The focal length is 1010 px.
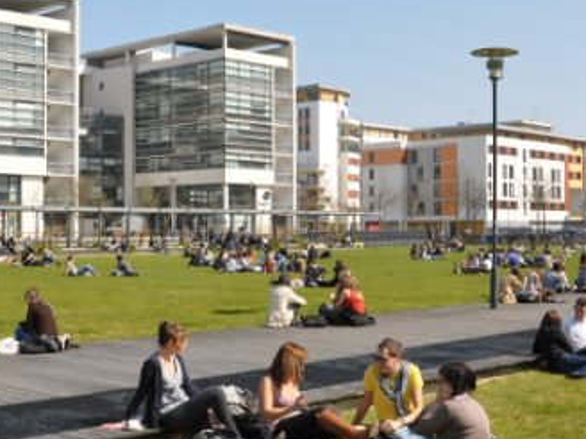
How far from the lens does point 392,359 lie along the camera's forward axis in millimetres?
9831

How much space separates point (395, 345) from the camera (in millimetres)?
9957

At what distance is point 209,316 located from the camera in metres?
22.2

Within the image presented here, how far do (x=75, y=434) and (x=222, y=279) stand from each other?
28.0m

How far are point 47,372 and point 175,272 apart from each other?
93.5 feet

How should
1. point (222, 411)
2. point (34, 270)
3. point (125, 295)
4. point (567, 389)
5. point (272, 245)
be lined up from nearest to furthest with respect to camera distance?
point (222, 411) < point (567, 389) < point (125, 295) < point (34, 270) < point (272, 245)

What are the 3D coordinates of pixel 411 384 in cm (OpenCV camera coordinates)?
(111, 156, 984)

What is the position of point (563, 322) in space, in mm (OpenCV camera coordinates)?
(3824, 1453, 14985)

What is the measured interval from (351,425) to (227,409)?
1158 millimetres

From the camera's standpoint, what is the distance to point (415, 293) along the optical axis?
30200 mm

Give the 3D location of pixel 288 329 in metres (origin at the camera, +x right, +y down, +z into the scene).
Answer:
(-0.10, 2.02, 18.83)

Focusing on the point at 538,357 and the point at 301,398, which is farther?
the point at 538,357

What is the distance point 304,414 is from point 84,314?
13459 millimetres

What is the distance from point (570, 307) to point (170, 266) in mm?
24456

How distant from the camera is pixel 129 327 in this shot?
19.7 m

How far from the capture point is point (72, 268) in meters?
38.3

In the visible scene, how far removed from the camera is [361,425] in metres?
10.2

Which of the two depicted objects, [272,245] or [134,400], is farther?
[272,245]

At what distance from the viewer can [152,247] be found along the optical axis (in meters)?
71.4

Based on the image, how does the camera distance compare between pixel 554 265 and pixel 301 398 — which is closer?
pixel 301 398

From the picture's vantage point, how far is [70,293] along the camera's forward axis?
94.6 feet

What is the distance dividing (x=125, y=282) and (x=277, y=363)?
24763mm

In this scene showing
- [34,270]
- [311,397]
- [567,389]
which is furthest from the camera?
[34,270]
